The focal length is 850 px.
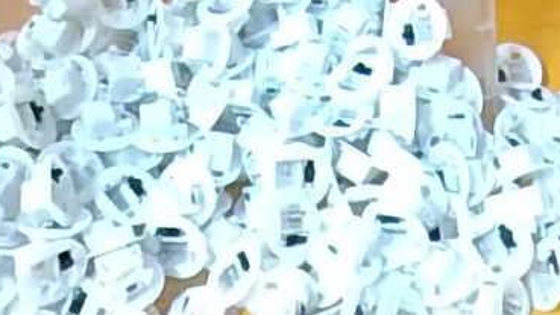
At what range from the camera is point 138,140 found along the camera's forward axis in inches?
16.61

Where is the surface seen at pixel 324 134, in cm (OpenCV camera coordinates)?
(2.2, -1.2, 42.8)

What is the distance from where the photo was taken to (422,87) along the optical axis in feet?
1.409

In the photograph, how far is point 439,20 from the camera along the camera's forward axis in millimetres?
418

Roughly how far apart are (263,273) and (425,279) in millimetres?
76

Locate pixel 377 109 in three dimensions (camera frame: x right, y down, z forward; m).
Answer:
(0.049, -0.024, 0.423)

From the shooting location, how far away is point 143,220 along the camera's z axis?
1.349ft

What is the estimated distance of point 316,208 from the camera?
410mm

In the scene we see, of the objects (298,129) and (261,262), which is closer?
(261,262)

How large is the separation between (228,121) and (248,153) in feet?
0.062

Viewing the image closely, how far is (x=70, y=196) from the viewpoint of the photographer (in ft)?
1.311

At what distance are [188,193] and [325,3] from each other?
0.126m

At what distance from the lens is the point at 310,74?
1.431ft

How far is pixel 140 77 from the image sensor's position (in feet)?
1.423

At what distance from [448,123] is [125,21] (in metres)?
0.177

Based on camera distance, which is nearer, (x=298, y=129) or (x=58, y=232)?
(x=58, y=232)

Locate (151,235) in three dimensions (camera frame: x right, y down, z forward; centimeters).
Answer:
(-6.2, 3.7, 41.0)

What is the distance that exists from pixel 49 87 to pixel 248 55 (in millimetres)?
102

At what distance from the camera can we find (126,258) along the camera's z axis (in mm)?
390

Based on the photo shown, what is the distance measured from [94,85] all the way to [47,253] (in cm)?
9.0
